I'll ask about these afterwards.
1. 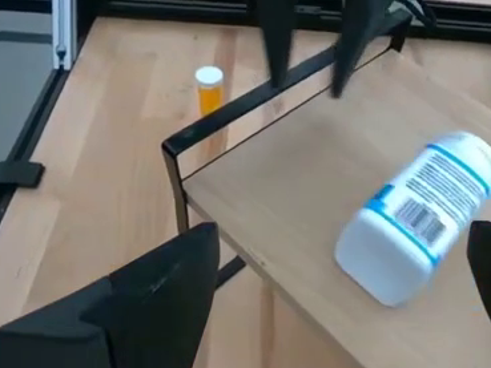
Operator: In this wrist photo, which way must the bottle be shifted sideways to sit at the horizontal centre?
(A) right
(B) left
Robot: B
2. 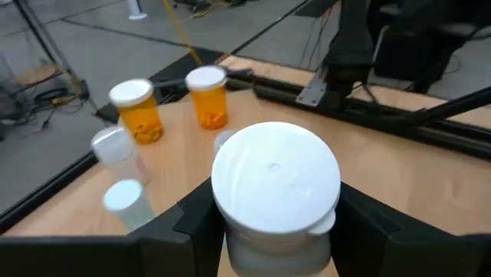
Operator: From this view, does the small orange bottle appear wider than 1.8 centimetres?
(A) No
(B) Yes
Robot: B
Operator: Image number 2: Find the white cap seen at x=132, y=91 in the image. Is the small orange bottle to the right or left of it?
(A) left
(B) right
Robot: B
